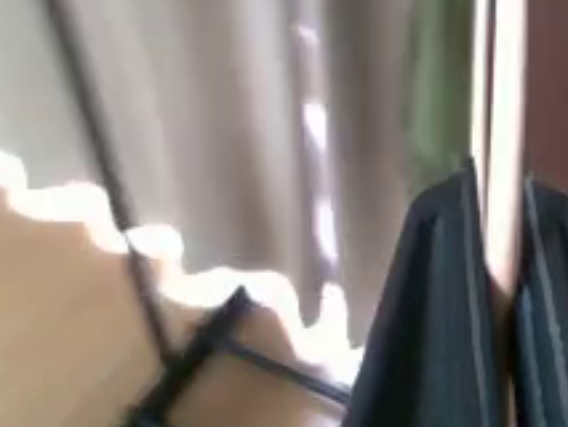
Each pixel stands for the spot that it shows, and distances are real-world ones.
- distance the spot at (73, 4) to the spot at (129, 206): 36.4 cm.
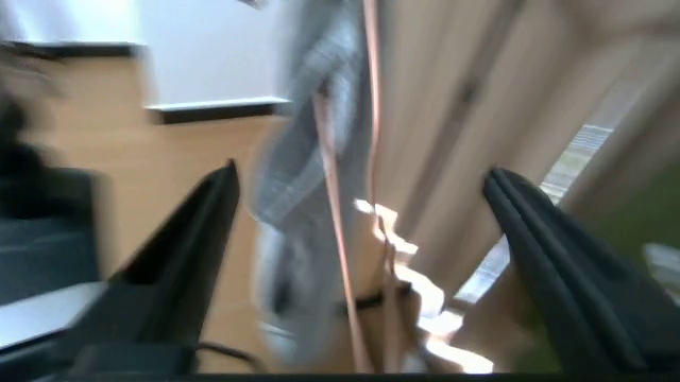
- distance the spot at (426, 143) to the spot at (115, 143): 143.6 cm.
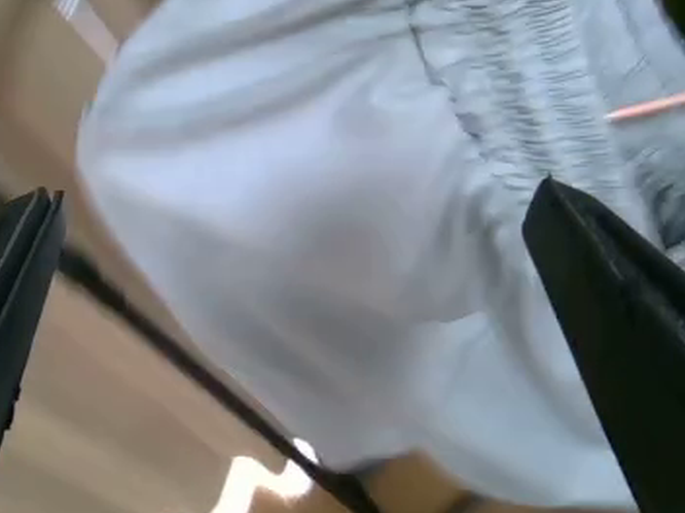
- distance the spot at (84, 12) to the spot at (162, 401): 65.3 cm.
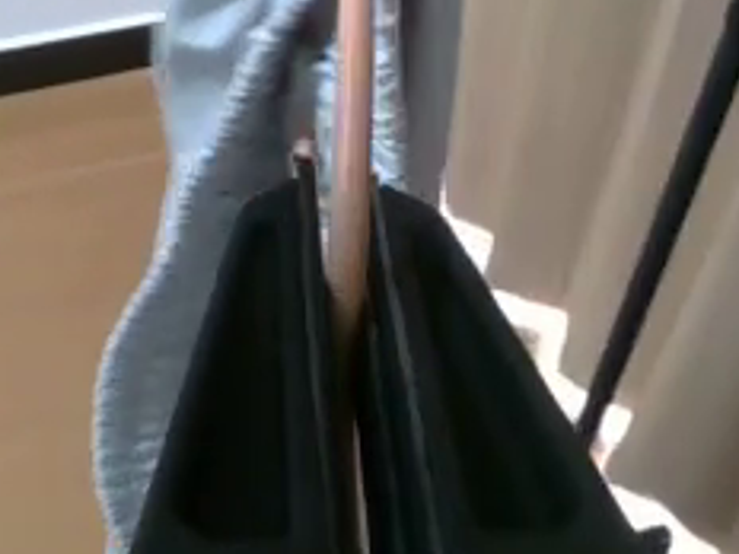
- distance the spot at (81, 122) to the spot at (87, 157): 9.7 cm.
